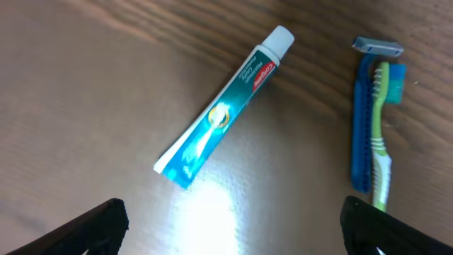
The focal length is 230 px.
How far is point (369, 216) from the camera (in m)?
0.076
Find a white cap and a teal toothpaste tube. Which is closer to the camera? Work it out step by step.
White cap: pixel (279, 41), depth: about 15.9 cm
Teal toothpaste tube: pixel (178, 165), depth: about 18.4 cm
Comparison: 15.9 < 18.4
Closer to the camera: white cap
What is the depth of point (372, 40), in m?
0.156
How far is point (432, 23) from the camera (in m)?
0.172
